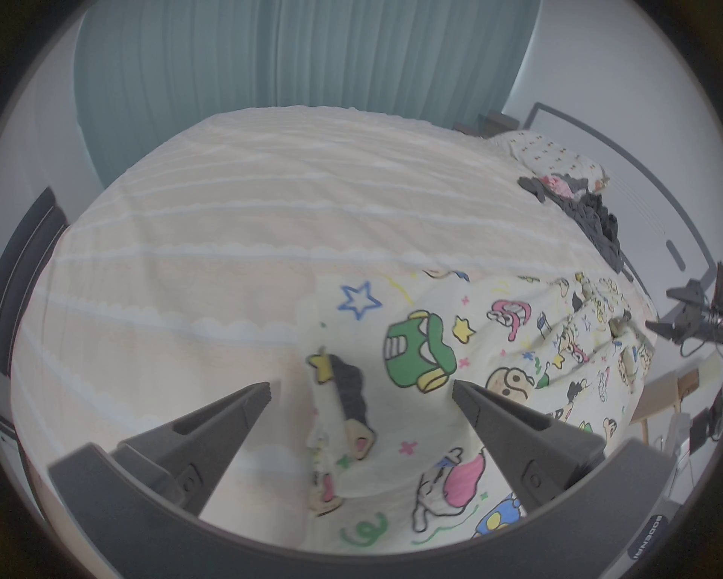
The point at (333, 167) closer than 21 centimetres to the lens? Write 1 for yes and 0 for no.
0
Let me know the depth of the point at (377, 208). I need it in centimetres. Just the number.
22.5
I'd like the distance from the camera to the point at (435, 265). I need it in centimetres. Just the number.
18.3
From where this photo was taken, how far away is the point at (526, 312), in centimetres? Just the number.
14.3
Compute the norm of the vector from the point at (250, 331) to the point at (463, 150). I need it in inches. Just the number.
29.2
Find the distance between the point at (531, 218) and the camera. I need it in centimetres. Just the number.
31.0
